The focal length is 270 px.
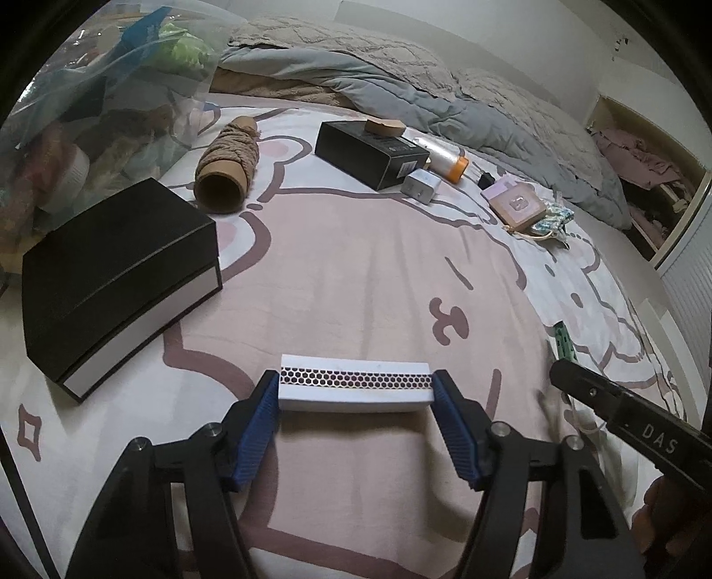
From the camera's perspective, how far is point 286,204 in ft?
0.714

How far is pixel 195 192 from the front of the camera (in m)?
0.179

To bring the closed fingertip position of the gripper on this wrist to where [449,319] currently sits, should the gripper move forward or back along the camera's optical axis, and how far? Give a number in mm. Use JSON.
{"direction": "forward", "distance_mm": 42}

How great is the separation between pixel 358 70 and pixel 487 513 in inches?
31.52

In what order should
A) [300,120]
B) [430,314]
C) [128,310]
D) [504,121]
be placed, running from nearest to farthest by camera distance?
[128,310]
[430,314]
[300,120]
[504,121]

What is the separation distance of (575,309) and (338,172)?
0.313 metres

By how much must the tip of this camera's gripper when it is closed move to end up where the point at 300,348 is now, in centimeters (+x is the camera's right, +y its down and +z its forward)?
(-2.7, -1.3, 0.7)

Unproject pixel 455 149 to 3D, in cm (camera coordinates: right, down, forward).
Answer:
(18.8, -28.8, 41.9)

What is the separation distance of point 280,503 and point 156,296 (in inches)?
4.30

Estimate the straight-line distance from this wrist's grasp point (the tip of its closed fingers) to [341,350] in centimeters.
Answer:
1.7

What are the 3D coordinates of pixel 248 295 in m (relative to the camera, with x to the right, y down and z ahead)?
(-0.061, -0.006, 0.151)

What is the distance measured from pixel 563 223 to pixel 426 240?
0.843ft

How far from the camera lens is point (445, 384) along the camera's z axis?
0.103 meters

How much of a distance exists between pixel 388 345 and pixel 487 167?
0.470 m

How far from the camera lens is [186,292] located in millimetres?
126

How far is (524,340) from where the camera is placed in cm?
18.0

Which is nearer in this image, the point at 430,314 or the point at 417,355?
the point at 417,355

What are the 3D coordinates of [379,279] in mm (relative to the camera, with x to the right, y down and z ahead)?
(17, -18, 181)

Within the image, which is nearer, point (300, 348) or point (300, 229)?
point (300, 348)

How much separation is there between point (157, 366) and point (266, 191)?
18.1 centimetres

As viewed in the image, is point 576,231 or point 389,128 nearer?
point 389,128

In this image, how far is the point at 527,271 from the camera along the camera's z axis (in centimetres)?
25.7

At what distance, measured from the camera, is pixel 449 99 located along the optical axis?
22.25 inches

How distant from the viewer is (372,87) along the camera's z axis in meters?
0.535

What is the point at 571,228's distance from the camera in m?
0.390

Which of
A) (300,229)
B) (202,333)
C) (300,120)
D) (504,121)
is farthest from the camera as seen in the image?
(504,121)

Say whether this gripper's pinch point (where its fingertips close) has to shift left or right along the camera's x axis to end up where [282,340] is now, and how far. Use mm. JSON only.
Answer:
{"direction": "left", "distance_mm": 36}
